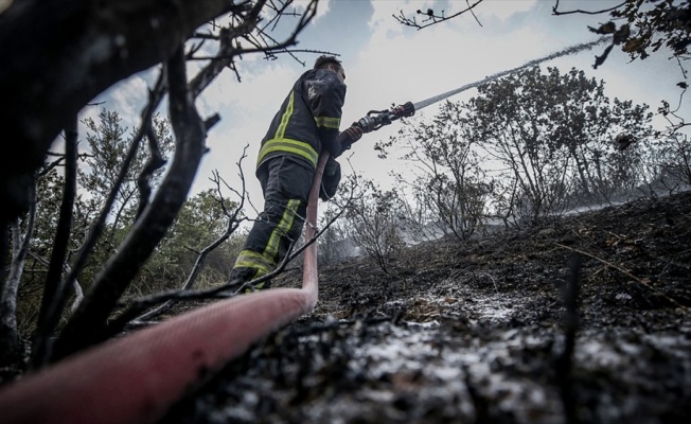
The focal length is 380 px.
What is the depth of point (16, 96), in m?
0.828
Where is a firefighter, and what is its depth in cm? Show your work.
Location: (296, 166)
Edges: (253, 287), (336, 58)
Apparent span = sqrt((336 - 253)^2 + (287 - 58)^2) = 244 px
True span ≈ 168.6 cm
Distance from the camera = focal length * true span / apparent span = 380 * 168.6 / 244 = 262.6 cm
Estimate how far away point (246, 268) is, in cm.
213.4
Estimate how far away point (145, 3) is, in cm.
87.7
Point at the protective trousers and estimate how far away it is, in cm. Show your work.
Location: (276, 217)
Edges: (249, 280), (297, 159)
Apparent span = sqrt((297 - 249)^2 + (280 - 159)^2) = 130 px
True span ≈ 81.2 cm
Distance from the camera = focal length * true span / apparent span = 380 * 81.2 / 130 = 237.4 cm
